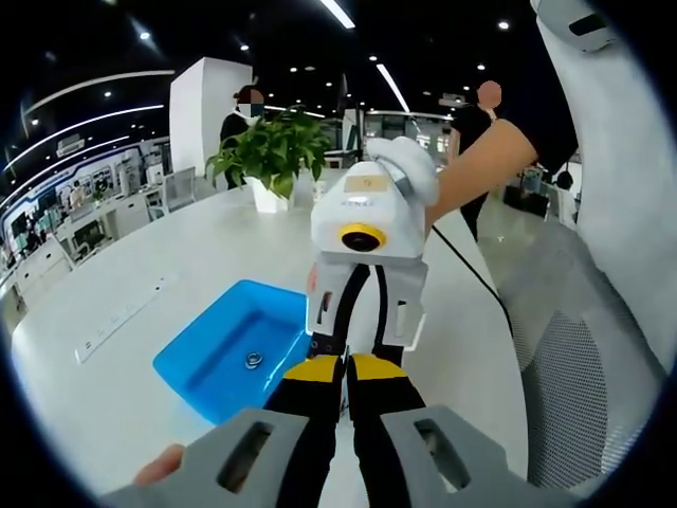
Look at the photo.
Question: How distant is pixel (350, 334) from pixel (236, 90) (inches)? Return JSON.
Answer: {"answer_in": 146.9}

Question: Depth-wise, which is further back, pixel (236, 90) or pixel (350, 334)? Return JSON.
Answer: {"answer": "pixel (236, 90)"}

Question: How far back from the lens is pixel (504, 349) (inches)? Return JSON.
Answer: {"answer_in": 8.3}

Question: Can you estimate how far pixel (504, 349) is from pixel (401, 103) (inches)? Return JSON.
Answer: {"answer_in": 235.6}

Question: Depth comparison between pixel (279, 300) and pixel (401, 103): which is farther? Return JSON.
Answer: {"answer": "pixel (401, 103)"}

